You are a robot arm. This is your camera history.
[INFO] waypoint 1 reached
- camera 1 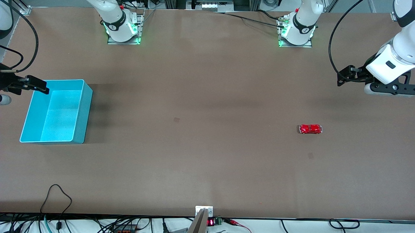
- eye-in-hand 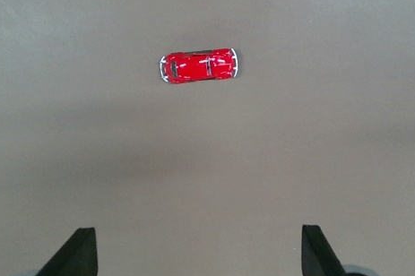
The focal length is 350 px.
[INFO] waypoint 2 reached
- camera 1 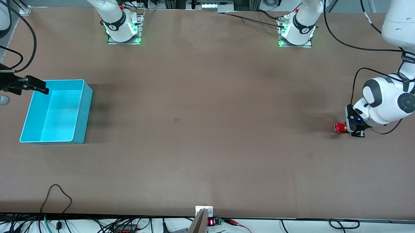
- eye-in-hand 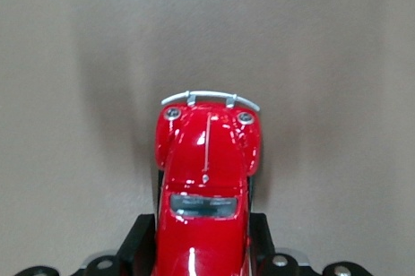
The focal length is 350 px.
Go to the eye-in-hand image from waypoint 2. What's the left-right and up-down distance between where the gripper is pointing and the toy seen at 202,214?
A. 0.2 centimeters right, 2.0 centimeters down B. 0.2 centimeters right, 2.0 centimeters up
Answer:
B.
